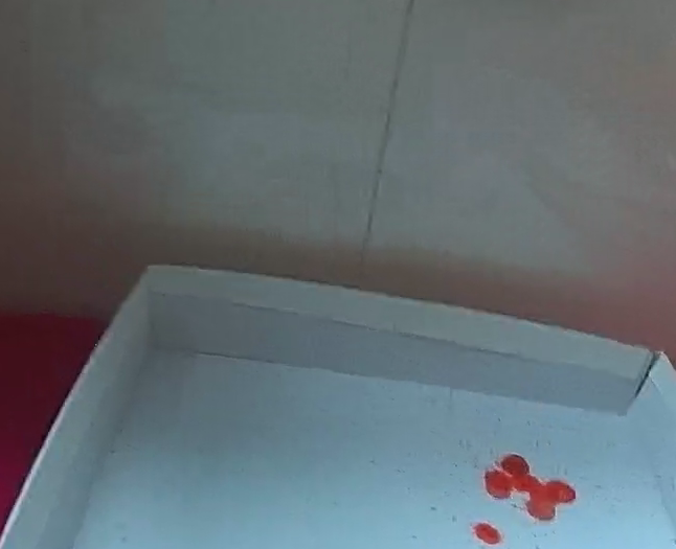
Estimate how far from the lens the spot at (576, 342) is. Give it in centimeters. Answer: The depth is 29.4 centimeters.
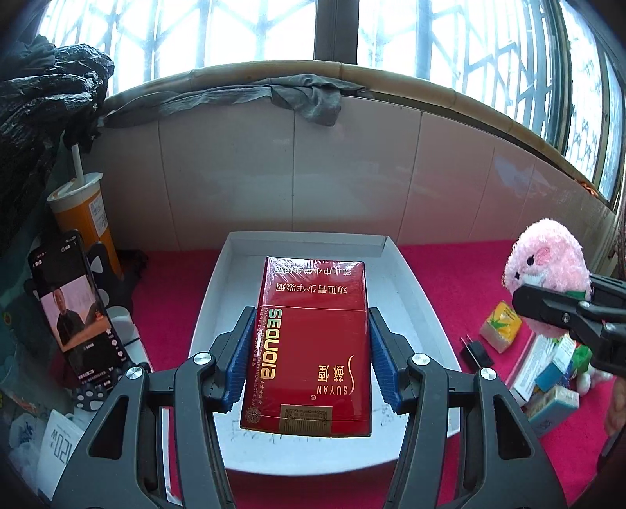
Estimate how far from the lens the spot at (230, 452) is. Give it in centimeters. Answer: The depth is 14.8 centimeters.
